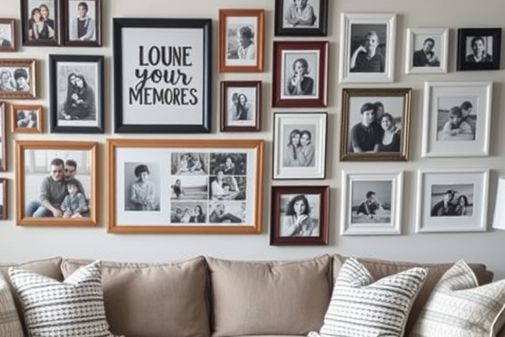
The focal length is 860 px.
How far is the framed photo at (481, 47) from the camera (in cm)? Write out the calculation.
Edges: (456, 49), (501, 49)
Physical size ≈ 24.9 cm
Apparent size = 501 - 456 = 45 px
Depth = focal length · physical size / apparent size = 860 · 24.9 / 45 = 475.9 cm
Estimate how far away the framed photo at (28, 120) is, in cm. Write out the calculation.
Edges: (10, 118), (43, 118)
Physical size ≈ 18.3 cm
Apparent size = 43 - 10 = 33 px
Depth = focal length · physical size / apparent size = 860 · 18.3 / 33 = 476.9 cm
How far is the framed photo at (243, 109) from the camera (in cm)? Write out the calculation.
Edges: (240, 81), (240, 132)
Physical size ≈ 28.8 cm
Apparent size = 132 - 81 = 51 px
Depth = focal length · physical size / apparent size = 860 · 28.8 / 51 = 485.6 cm
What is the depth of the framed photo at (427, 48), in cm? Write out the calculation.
Edges: (427, 28), (427, 73)
Physical size ≈ 25.6 cm
Apparent size = 73 - 28 = 45 px
Depth = focal length · physical size / apparent size = 860 · 25.6 / 45 = 489.2 cm
